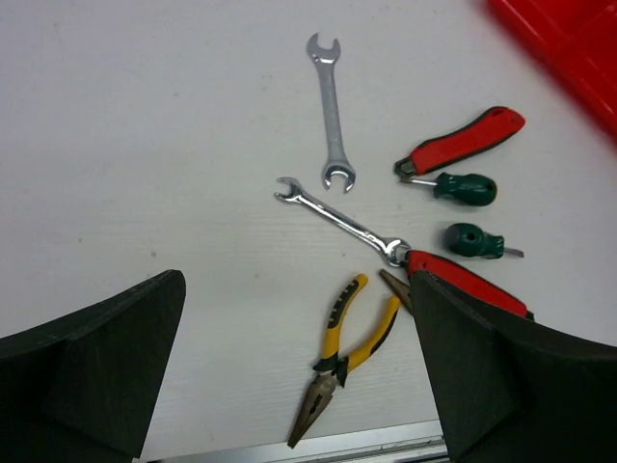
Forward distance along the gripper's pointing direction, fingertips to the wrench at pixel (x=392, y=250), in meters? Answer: ~0.14 meters
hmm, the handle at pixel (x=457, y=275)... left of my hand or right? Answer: right
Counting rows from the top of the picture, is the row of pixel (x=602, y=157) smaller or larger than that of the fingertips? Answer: smaller
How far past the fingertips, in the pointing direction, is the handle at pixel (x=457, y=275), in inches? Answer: ~5 inches
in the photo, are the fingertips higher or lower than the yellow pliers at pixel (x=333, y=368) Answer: higher
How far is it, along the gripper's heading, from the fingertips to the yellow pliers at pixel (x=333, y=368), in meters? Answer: ~0.04 meters
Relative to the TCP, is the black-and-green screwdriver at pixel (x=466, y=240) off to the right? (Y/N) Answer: Y
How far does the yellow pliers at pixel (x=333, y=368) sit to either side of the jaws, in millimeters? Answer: right by 25 millimeters
